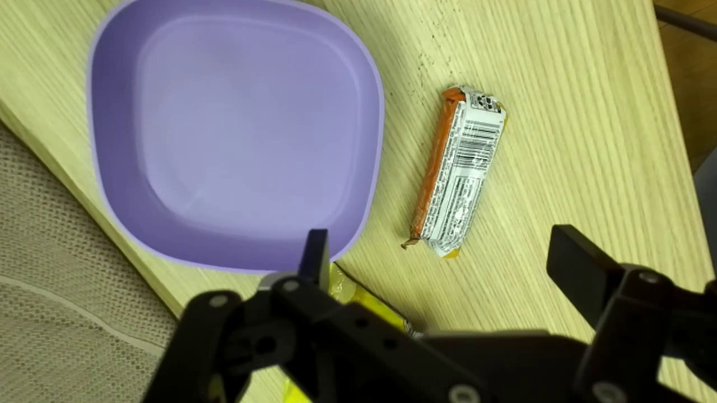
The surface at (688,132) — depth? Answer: It's about 1093 mm away.
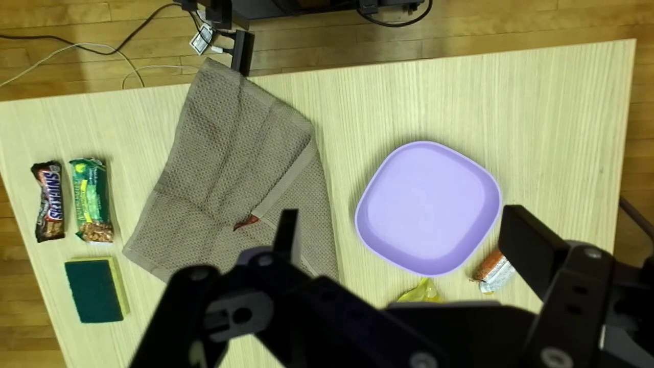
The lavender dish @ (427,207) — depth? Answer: It's about 552 mm away.
